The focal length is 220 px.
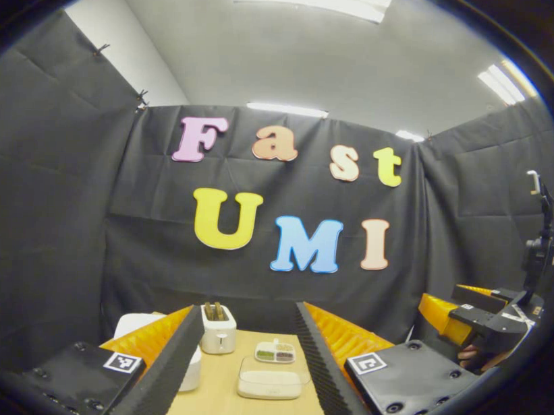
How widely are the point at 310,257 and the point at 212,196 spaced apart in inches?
24.15

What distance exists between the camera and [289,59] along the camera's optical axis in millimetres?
2063

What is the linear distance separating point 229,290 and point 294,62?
2814mm

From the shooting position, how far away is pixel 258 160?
1153mm

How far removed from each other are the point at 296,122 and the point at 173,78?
2.577 metres

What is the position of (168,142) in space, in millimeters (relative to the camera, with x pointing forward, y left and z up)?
(1132, 645, 460)

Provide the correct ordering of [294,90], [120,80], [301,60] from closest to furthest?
[120,80], [301,60], [294,90]

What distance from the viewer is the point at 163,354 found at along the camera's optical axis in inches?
2.67

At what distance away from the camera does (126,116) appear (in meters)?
1.029

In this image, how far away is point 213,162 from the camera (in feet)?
3.722

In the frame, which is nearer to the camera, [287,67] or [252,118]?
[252,118]

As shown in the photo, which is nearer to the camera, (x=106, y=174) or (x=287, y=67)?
(x=106, y=174)

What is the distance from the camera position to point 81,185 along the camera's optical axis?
2.387 feet

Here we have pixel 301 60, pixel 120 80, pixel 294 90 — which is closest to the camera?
pixel 120 80

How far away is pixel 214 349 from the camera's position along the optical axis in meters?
0.629

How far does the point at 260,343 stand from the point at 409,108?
11.017 feet

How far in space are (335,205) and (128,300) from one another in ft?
4.254

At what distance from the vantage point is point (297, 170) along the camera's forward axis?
45.05 inches

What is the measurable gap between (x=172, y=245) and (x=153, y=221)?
0.185m

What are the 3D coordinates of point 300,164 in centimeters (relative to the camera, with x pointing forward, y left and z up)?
(115.1, -13.2, 26.9)

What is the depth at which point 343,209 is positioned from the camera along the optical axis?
1093 millimetres

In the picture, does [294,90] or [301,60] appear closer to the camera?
[301,60]

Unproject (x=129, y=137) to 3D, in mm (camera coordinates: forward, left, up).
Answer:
(1094, 942, 538)
